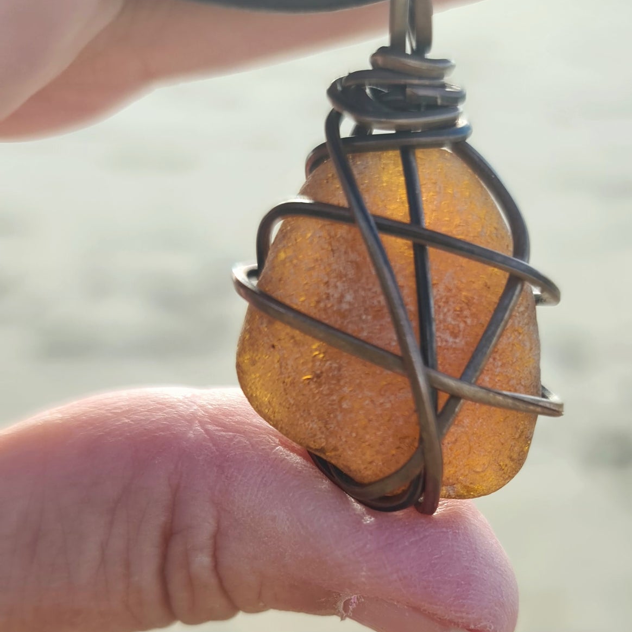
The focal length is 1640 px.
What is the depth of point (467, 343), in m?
0.13
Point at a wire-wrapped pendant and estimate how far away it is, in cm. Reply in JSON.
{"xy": [397, 288], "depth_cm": 12.4}
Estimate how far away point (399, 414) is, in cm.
13.0
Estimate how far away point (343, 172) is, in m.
0.13
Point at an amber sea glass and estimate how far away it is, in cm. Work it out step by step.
Location: (355, 305)
Edges: (365, 155), (442, 494)
Size in pixels = sqrt((442 - 365)**2 + (494 - 155)**2) = 348 px
Physical size ~ 2.8 cm
Distance = focal length * physical size / size in pixels = 1640 * 2.8 / 348 = 13.2 cm
